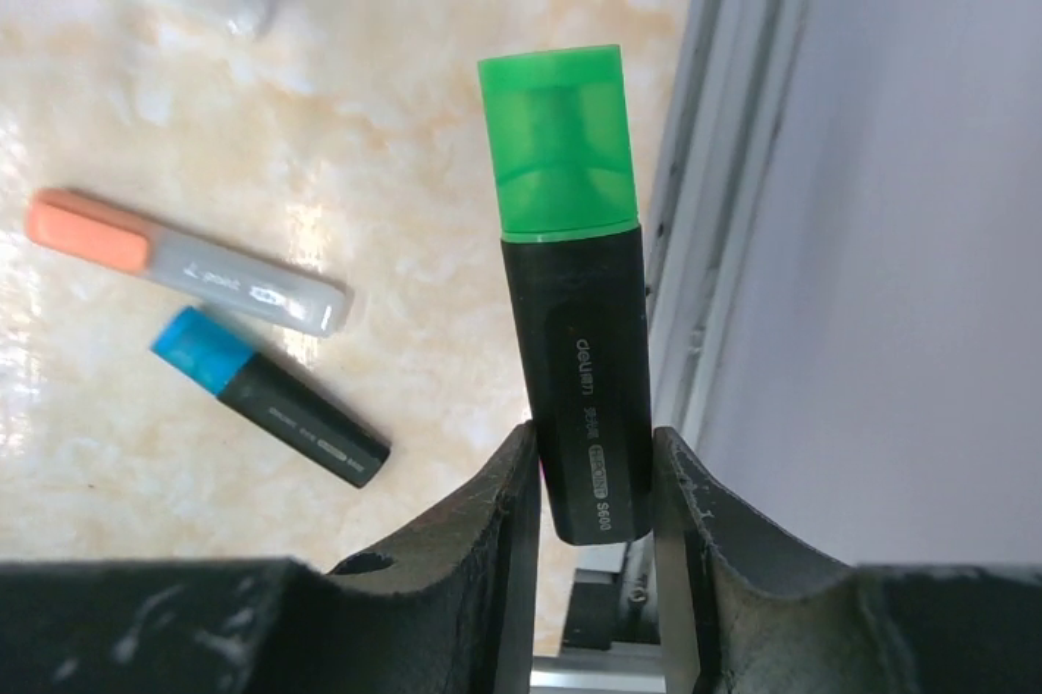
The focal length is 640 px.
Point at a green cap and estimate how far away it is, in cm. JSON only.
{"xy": [554, 91], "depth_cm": 10.7}
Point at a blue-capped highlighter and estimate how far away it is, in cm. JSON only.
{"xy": [256, 388], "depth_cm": 27.1}
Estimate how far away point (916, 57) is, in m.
0.282
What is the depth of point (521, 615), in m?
0.089
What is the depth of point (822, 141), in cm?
31.2
